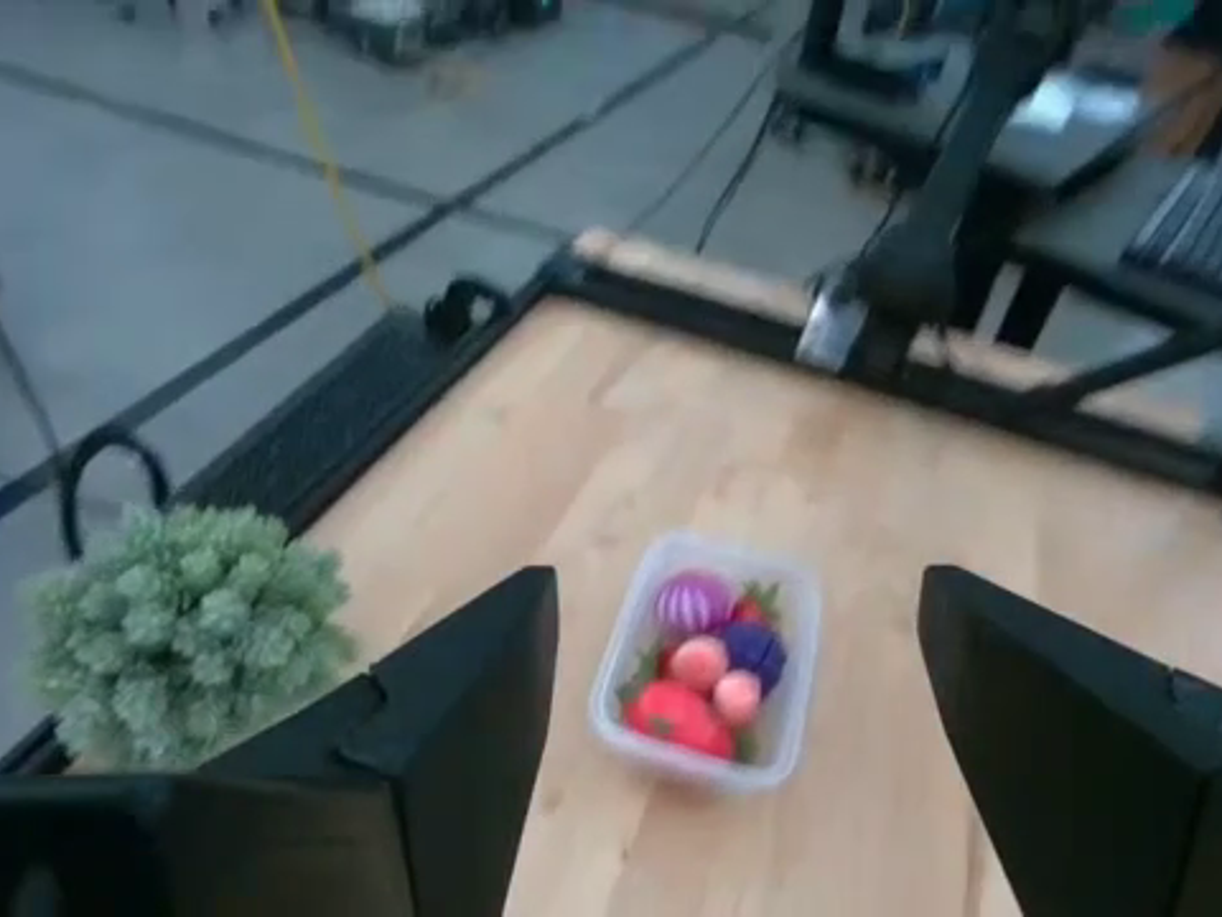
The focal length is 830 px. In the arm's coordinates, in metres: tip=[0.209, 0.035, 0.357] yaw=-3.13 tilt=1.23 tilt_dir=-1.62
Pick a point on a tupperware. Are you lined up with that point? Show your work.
Tupperware: pixel (703, 661)
Going straight down, the gripper lands: below the image
Gap right in the image ≈ 0.057 m
Gap up in the image ≈ 0.236 m
Image right, in the arm's axes = (cos(yaw), sin(yaw)) = (cos(-3.13), sin(-3.13)) = (-1.000, -0.012)
Image up, in the arm's axes = (-sin(yaw), cos(yaw)) = (0.012, -1.000)
Move = gap right · image right + gap up · image up = 0.057 · (-1.000, -0.012) + 0.236 · (0.012, -1.000) = (-0.054, -0.237) m
Target = tip + move = (0.209, 0.035) + (-0.054, -0.237) = (0.155, -0.202) m
Distance to move = √((-0.054)² + (-0.237)²) = 0.243 m
Lined up (within 0.02 m)? 0.243 ≥ 0.02, so no
